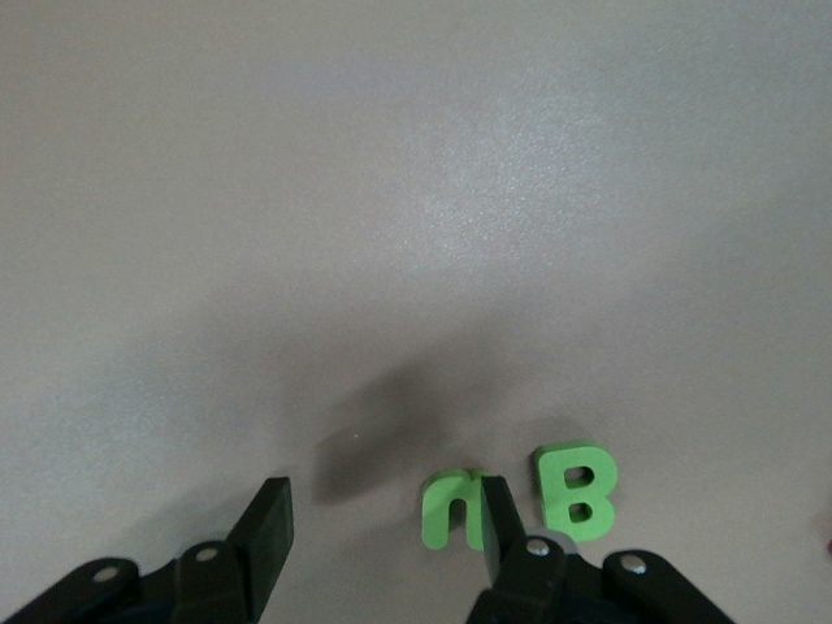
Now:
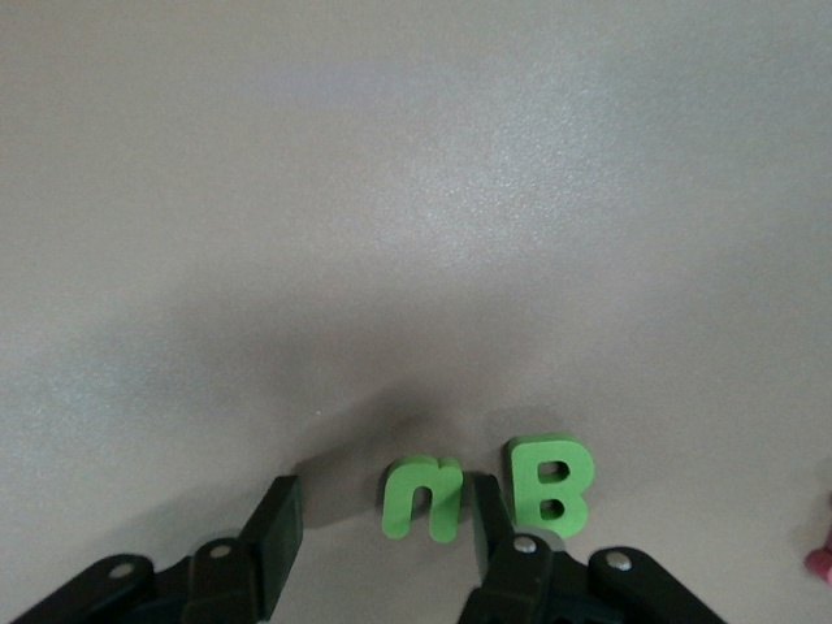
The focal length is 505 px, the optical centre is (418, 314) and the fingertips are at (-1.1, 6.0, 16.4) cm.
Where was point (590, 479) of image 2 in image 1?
[615, 481]
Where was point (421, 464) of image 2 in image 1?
[454, 478]
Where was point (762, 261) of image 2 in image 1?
[760, 264]
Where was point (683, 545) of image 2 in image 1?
[708, 539]
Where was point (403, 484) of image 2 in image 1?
[439, 497]
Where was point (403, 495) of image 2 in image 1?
[440, 508]
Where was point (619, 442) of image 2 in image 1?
[639, 445]
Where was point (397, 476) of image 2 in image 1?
[433, 490]
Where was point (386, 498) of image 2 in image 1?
[424, 511]
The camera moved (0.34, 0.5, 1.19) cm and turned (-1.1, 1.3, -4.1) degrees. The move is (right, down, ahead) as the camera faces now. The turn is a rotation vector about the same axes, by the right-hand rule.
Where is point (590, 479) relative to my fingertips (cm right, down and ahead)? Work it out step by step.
Match in image 1: (615, 481)
Lens distortion: small
Without the rotation = (615, 481) rotated by (1.1, -1.3, 4.1) degrees = (589, 482)
Parallax in y = 482 − 479 = 3 px, too small to triangulate
Depth by eye ≈ 15.1 cm
Right of the camera = (x − centre x) × depth ÷ focal length = (590 − 418) × 15.1 ÷ 505 = 5.1 cm
Down from the camera = (y − centre y) × depth ÷ focal length = (479 − 314) × 15.1 ÷ 505 = 4.9 cm
Offset = (right, down, depth) − fingertips = (5.1, 4.9, 15.1) − (-1.1, 6.0, 16.4) = (6.2, -1.1, -1.3) cm
Would closing now pinch that exact spot? no
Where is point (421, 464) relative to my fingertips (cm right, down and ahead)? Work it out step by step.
Match in image 1: (454, 478)
Lens distortion: small
Without the rotation = (454, 478) rotated by (1.1, -1.3, 4.1) degrees = (431, 469)
Parallax in x = 431 − 421 = 10 px
Pixels from centre = 431 − 418 = 13 px
Depth = (focal length × move right − pixels from centre × move ahead) ÷ parallax = (505 × 0.34 − 13 × 1.19) ÷ 10 = (171.7 − 15.47) ÷ 10 = 156.23 ÷ 10 = 15.6 cm
Right of the camera = (x − centre x) × depth ÷ focal length = (421 − 418) × 15.6 ÷ 505 = 0.1 cm
Down from the camera = (y − centre y) × depth ÷ focal length = (464 − 314) × 15.6 ÷ 505 = 4.6 cm
Offset = (right, down, depth) − fingertips = (0.1, 4.6, 15.6) − (-1.1, 6.0, 16.4) = (1.2, -1.4, -0.8) cm
Would closing now pinch that exact spot? maybe
